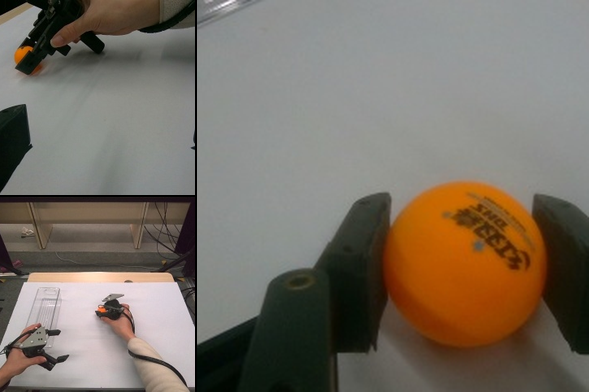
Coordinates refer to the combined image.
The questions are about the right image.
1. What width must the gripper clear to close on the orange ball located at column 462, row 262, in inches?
1.4 inches
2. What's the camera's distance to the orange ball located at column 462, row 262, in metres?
0.068 metres
